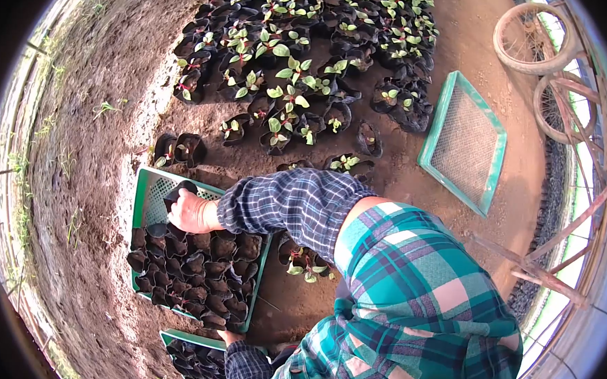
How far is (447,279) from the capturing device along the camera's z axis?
4.41 inches

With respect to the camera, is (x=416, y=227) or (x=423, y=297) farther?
(x=416, y=227)

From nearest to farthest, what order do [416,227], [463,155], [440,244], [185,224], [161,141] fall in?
[440,244] < [416,227] < [185,224] < [161,141] < [463,155]

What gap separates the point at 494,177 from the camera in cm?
66.5

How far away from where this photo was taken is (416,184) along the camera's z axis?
2.158 ft

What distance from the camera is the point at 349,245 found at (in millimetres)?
198

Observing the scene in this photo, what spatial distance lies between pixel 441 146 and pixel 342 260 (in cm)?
65.1

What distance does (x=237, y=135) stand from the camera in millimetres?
498

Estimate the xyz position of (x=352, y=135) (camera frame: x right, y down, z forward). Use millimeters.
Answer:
(142, -159, 596)

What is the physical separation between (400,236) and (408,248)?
0.02 m

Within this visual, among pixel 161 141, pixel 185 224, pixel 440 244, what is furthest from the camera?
pixel 161 141

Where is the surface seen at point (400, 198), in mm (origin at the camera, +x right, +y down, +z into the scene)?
(317, 29, 644)

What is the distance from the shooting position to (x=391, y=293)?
13.3 centimetres

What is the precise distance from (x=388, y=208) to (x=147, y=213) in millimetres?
659

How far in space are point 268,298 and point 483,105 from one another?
1.14 meters

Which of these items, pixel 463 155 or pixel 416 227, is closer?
pixel 416 227

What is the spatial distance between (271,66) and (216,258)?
0.52 m

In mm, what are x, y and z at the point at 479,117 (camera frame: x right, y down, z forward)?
(769, -329, 654)

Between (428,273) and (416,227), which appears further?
(416,227)

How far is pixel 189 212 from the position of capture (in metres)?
0.40

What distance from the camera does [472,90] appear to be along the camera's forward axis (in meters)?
0.57

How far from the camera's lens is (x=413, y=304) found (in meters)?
0.12

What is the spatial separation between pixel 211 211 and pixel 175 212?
0.344 feet
